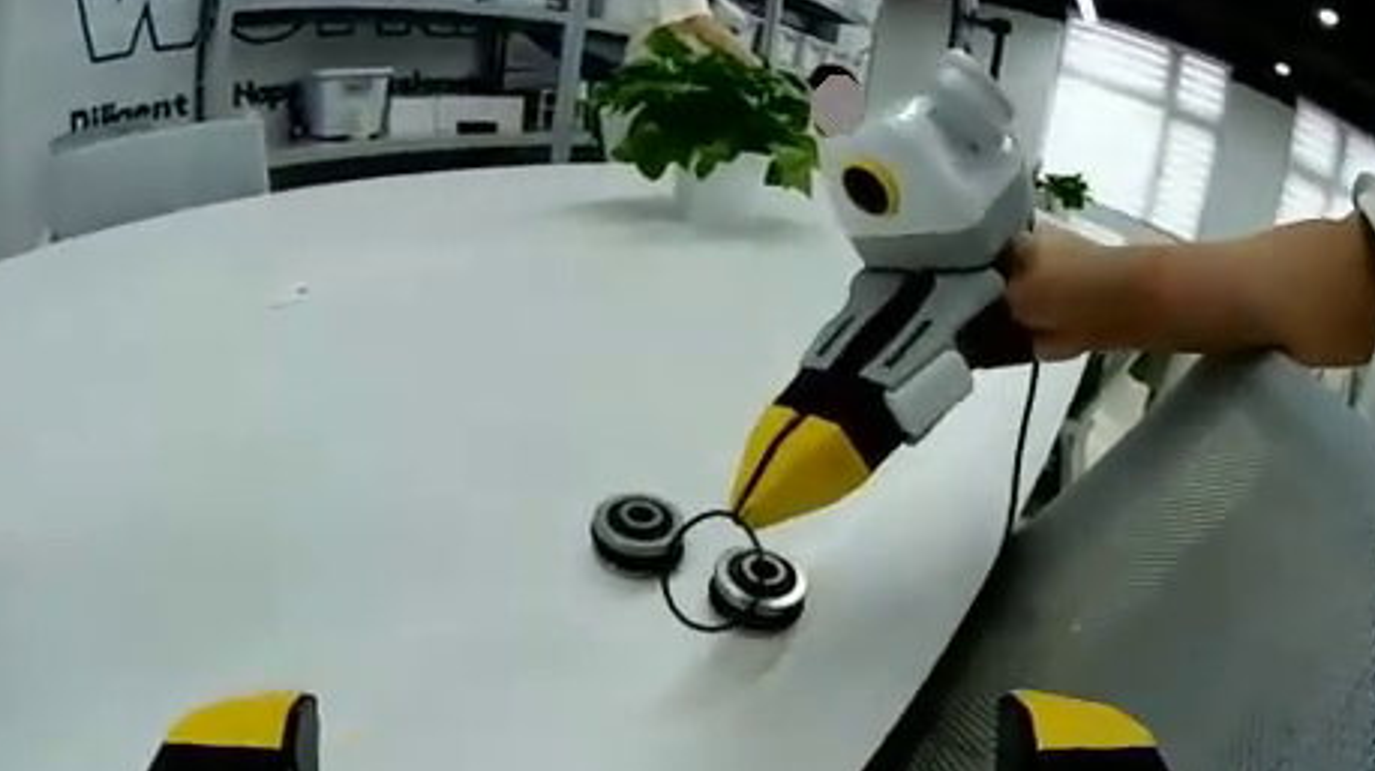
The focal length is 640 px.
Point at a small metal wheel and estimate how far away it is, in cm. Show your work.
Pixel: (631, 529)
Edges: (592, 535), (676, 535)
Size in the image = 676 - 592 = 84 px
True size ~ 3.8 cm
Depth = focal length * true size / size in the image = 640 * 3.8 / 84 = 29.0 cm
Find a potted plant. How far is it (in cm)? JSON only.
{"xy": [713, 118], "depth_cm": 85.9}
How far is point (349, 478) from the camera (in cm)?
30.8
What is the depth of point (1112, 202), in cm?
447.3
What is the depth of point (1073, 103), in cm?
439.8
